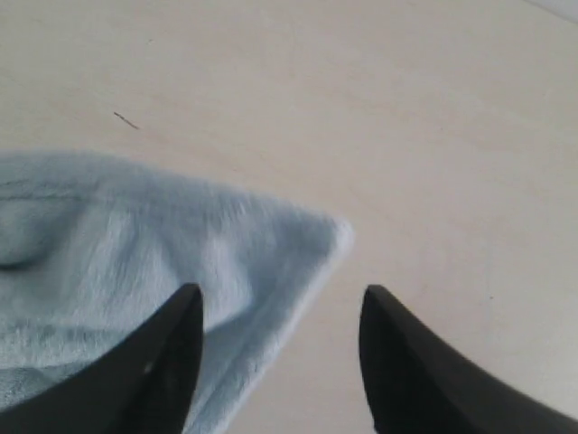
Seen from the camera, the spot at pixel x=126, y=390 lies at a depth of 2.7 in.
Seen from the camera, the spot at pixel x=40, y=141 lies at a depth of 11.0 in.
Seen from the camera, the spot at pixel x=365, y=227 lies at a depth of 12.9 in.
Seen from the camera, the spot at pixel x=146, y=186 lies at a depth of 11.2 in.
Seen from the camera, the spot at pixel x=183, y=158 lies at a depth of 11.9 in.
Seen from the camera, the spot at pixel x=362, y=29 lies at a depth of 14.4 in.
The distance between the lens and the spot at pixel x=267, y=227 is 12.0 in.
